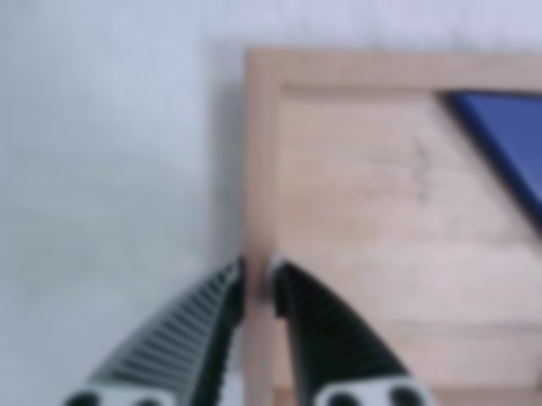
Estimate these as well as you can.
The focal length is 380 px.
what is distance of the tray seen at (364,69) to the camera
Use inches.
4.3in
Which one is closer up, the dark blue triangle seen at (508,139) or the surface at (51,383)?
the dark blue triangle seen at (508,139)
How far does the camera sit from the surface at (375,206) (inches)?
5.0in
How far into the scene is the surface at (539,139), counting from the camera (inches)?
4.6in
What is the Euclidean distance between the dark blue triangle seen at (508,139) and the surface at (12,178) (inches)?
6.3in
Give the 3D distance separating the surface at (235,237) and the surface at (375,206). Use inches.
1.9in
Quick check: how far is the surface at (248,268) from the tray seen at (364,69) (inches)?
2.7in
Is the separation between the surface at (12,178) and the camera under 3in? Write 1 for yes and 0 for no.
0
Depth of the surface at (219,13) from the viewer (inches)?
4.7in
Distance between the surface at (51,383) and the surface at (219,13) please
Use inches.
5.8in
